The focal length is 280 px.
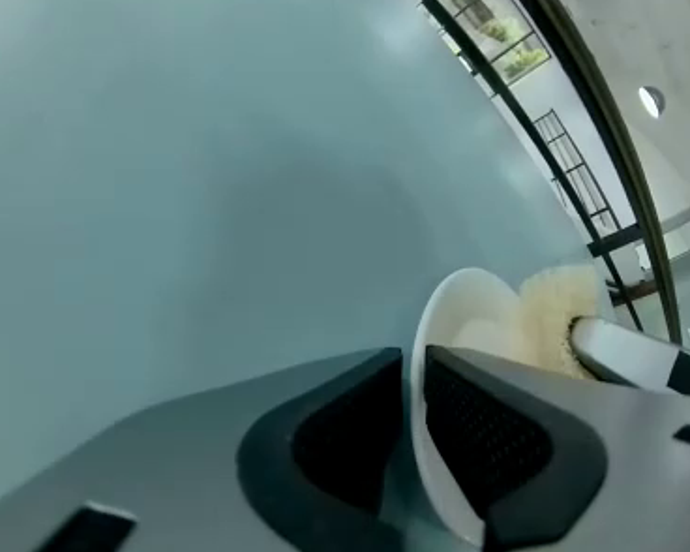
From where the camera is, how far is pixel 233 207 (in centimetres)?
11.0

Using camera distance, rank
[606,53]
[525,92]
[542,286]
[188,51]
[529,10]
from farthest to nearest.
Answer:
1. [525,92]
2. [606,53]
3. [529,10]
4. [542,286]
5. [188,51]

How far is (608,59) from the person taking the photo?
8.458 ft

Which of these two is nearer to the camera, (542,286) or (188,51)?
(188,51)

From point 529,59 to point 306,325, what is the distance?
669.7cm

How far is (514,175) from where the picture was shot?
37.3 centimetres

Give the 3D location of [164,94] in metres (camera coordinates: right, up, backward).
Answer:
(-0.081, 0.071, -0.100)

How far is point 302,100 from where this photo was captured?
14.8cm

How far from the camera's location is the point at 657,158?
2.45 metres

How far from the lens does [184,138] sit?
103mm

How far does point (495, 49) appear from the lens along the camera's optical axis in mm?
3916

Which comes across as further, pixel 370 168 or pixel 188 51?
pixel 370 168

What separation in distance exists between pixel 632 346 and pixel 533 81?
638.4 centimetres

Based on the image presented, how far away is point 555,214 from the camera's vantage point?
0.49m

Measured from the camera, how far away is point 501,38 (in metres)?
3.73

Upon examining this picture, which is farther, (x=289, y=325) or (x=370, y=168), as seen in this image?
(x=370, y=168)

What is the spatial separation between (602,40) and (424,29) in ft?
18.69

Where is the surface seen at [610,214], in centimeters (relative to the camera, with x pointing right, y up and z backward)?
(417.5, 78.7, -323.9)

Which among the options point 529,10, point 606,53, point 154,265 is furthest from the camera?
point 606,53

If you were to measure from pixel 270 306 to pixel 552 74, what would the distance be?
6.64 metres

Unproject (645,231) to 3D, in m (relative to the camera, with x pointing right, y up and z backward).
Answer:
(1.026, 0.098, -0.643)

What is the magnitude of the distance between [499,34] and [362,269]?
21.276 ft

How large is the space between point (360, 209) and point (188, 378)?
0.359 ft
